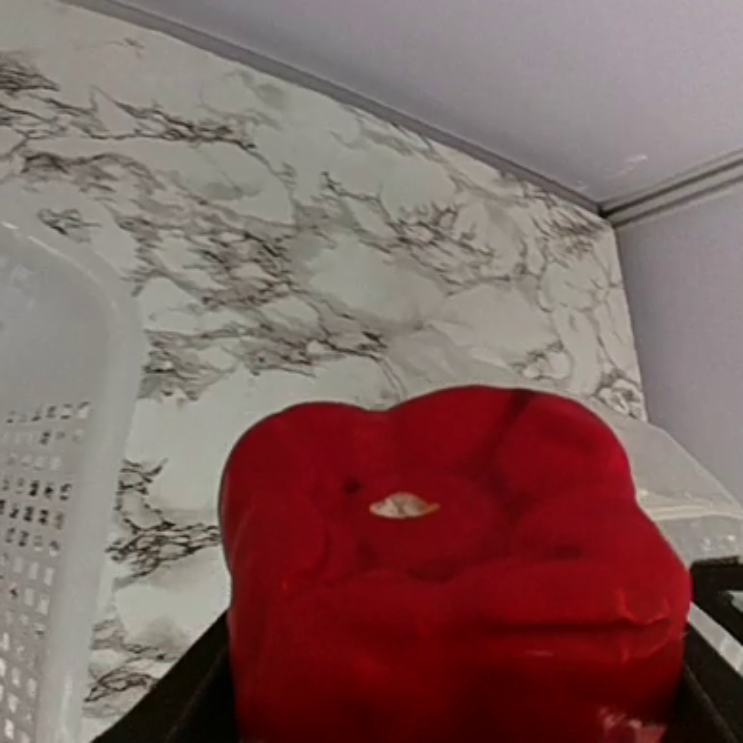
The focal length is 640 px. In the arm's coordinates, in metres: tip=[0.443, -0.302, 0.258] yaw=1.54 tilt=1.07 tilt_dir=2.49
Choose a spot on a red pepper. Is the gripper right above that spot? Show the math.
Red pepper: pixel (454, 574)
Spot straight below the gripper: (67, 551)
Offset right in the picture ≈ -0.018 m (measured parallel to the ground, though from here the point appears right of the landing spot)
Offset up in the picture ≈ 0.011 m (measured parallel to the ground, though from here the point appears below the landing spot)
Picture right, in the arm's axes = (cos(yaw), sin(yaw)) = (cos(1.54), sin(1.54)) = (0.031, 1.000)
Picture up, in the arm's axes = (-sin(yaw), cos(yaw)) = (-1.000, 0.031)
Move = offset right × picture right + offset up × picture up = -0.018 × (0.031, 1.000) + 0.011 × (-1.000, 0.031) = (-0.012, -0.018) m
New position = tip + move = (0.443, -0.302) + (-0.012, -0.018) = (0.431, -0.320) m
Length of the move = √((-0.012)² + (-0.018)²) = 0.022 m
Lined up (within 0.02 m)? 0.022 ≥ 0.02, so no
